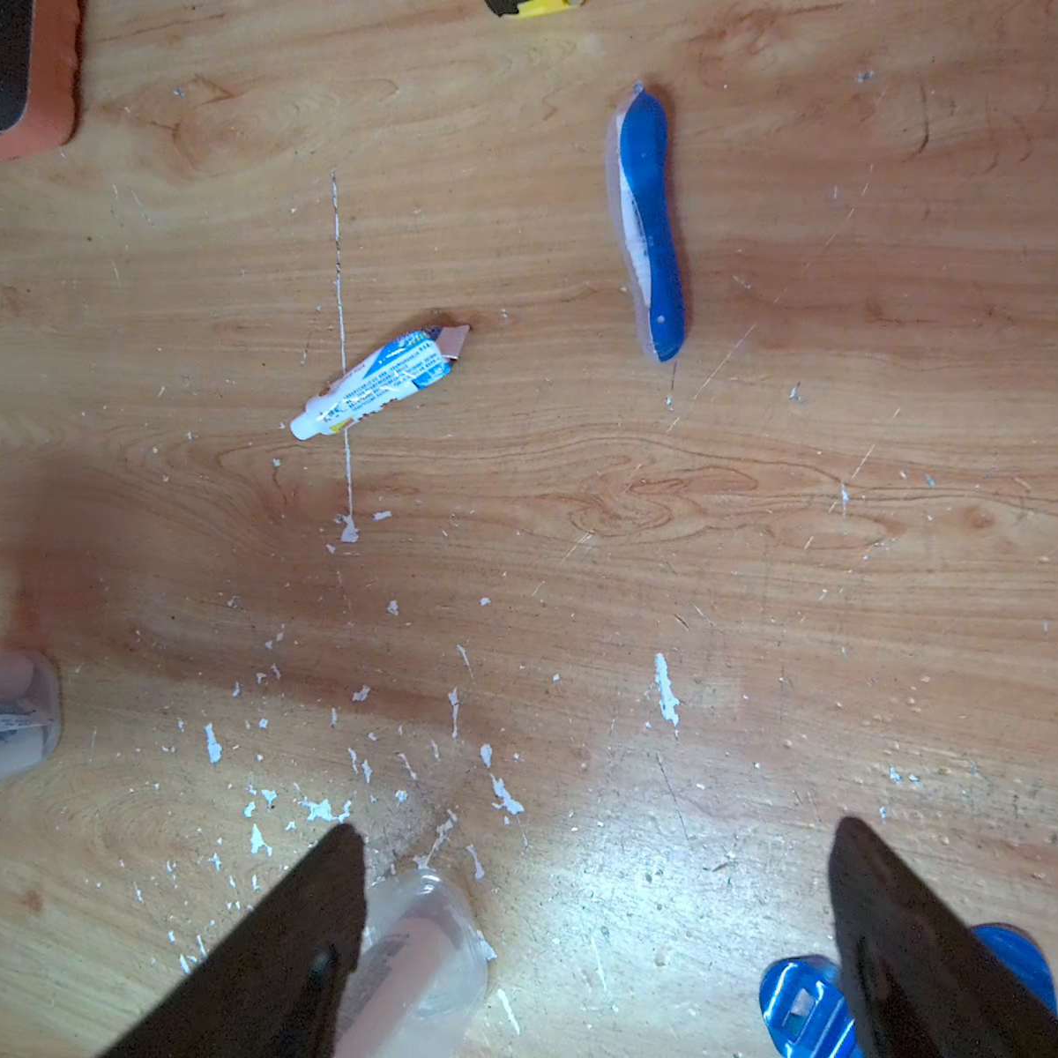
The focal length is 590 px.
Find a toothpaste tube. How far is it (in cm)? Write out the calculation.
Location: (409, 365)
Edges: (290, 424), (465, 335)
Size in the image = √((465 − 290)² + (424 − 335)²) = 196 px
True size ≈ 9.7 cm
Depth = focal length × true size ÷ size in the image = 590 × 9.7 ÷ 196 = 29.2 cm
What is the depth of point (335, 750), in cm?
30.0
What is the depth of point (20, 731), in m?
0.34
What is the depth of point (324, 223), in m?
0.31
